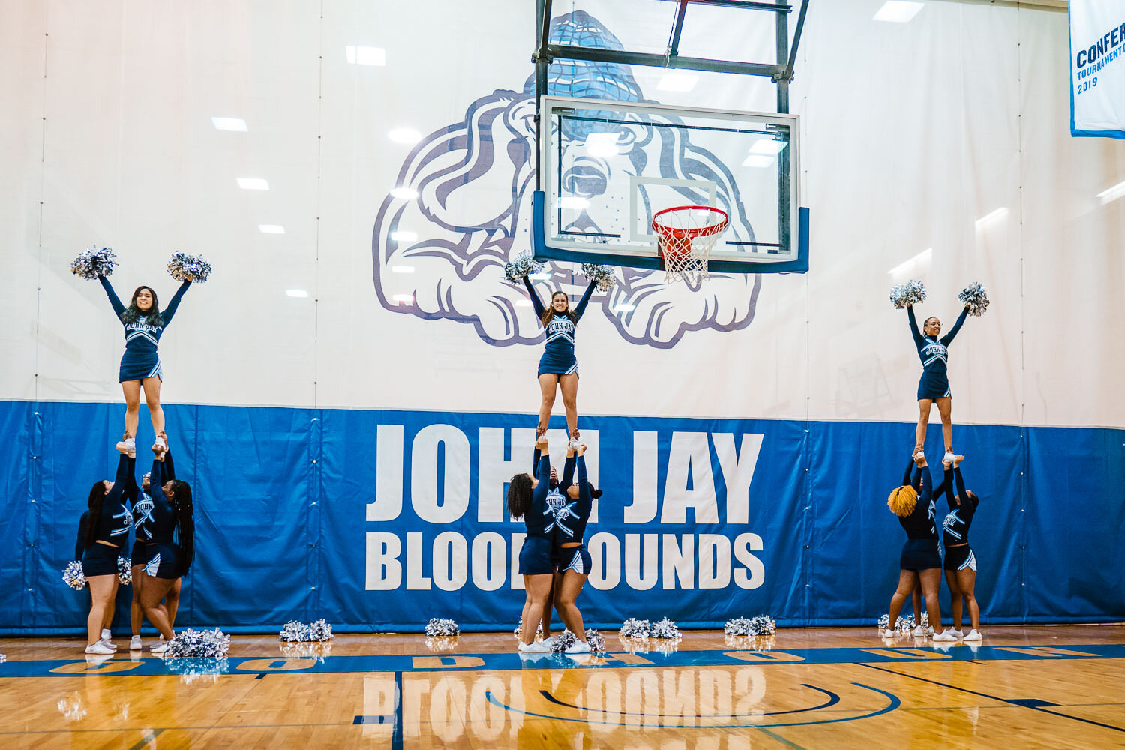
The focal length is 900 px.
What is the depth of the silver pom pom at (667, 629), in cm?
991.4
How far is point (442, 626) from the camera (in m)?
9.75
